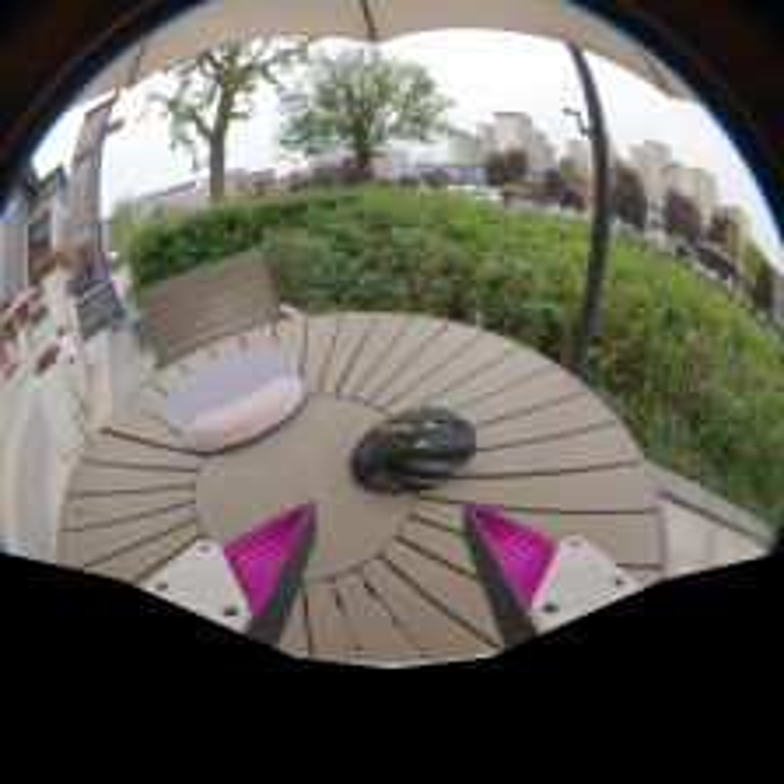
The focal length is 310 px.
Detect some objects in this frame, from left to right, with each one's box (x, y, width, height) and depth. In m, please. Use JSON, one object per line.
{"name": "brown slatted chair", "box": [140, 248, 161, 123], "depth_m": 0.856}
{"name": "purple mouse pad", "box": [164, 346, 144, 106], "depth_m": 0.394}
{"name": "black metal pole", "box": [567, 46, 42, 332], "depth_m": 0.659}

